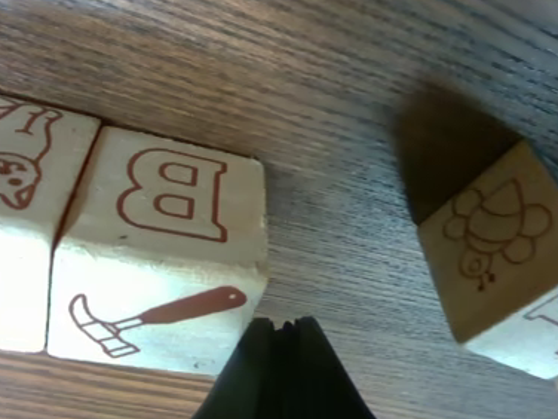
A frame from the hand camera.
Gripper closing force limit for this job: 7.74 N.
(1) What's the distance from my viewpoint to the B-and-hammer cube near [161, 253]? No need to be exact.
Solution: 70 millimeters
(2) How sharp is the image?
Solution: Slightly soft and blurry.
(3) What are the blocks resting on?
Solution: The blocks are resting on a wood-grain surface.
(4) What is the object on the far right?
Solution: It is a wooden toy block with a turtle-like drawing on it.
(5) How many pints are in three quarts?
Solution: There are six pints in three quarts.
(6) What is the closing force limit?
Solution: 7.74 N
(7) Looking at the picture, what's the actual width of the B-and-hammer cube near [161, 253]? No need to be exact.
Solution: 30 millimeters
